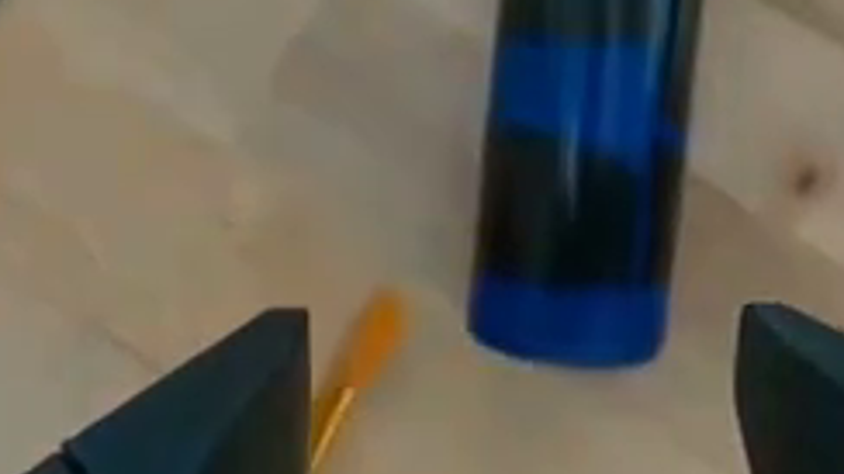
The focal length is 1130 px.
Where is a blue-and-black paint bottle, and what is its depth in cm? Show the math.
Pixel: (600, 12)
Opposite edges: (496, 38), (692, 59)
Span in the image = √((692 − 496)² + (59 − 38)²) = 197 px
Actual span ≈ 3.1 cm
Depth = focal length × actual span / span in the image = 1130 × 3.1 / 197 = 17.8 cm
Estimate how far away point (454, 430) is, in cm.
21.3
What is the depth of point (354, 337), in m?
0.216
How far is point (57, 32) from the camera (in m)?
0.224
